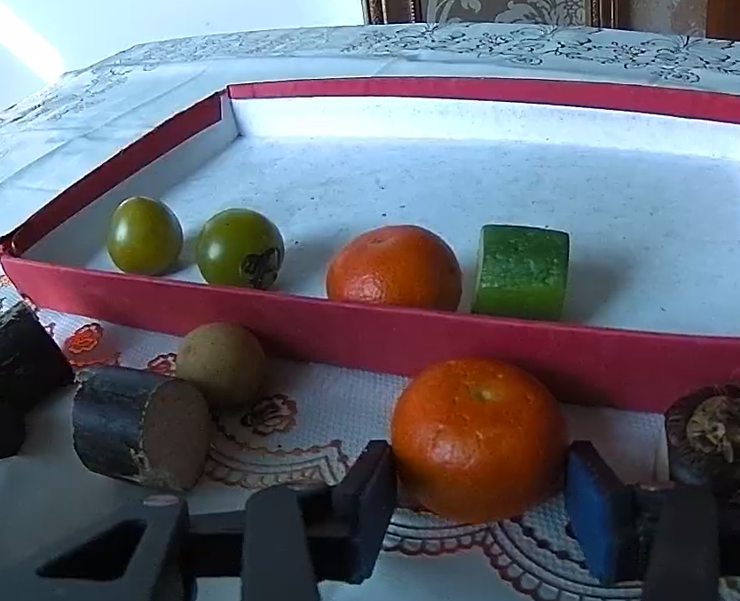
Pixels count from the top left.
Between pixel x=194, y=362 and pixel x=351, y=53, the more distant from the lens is pixel x=351, y=53.
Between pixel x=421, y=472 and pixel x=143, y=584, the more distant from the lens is pixel x=421, y=472.
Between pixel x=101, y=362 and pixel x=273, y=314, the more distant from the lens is pixel x=101, y=362.
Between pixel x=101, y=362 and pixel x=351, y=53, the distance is 16.2in.
